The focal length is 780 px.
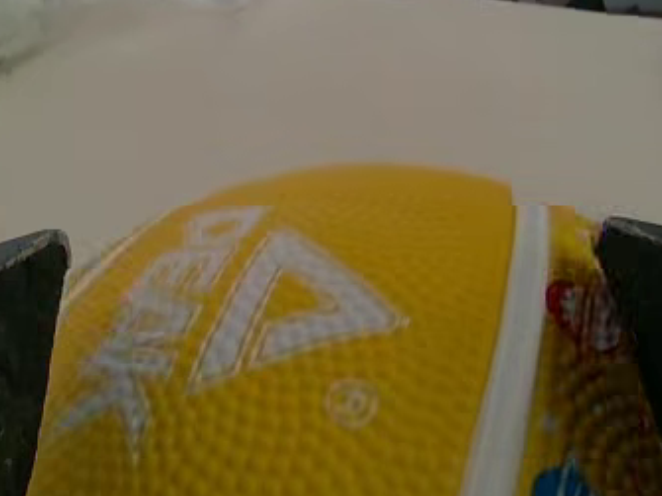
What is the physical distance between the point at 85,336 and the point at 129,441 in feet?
0.076

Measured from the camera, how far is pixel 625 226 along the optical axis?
3.92 inches

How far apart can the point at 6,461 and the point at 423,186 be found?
0.073 meters

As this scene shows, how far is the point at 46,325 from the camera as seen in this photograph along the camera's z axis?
9.3 cm

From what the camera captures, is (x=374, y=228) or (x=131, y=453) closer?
(x=131, y=453)

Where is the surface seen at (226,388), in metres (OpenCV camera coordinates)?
(-0.012, 0.016, 0.091)

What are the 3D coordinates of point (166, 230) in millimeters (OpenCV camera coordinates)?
(-27, -3, 125)

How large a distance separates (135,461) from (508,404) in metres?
0.042

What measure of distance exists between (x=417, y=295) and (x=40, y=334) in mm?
46

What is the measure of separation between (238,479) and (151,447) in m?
0.011

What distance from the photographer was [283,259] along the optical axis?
105mm

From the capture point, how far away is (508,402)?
87 mm

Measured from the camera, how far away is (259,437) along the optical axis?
87mm

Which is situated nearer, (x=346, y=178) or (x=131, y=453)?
(x=131, y=453)

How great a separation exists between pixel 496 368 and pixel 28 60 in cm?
48.0

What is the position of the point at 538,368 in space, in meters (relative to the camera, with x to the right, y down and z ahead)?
(0.023, 0.013, 0.091)

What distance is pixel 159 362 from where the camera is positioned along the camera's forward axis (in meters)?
0.096

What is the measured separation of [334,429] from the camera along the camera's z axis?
0.277ft

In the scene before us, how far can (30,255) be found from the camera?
8.9 centimetres

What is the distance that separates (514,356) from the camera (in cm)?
9.1
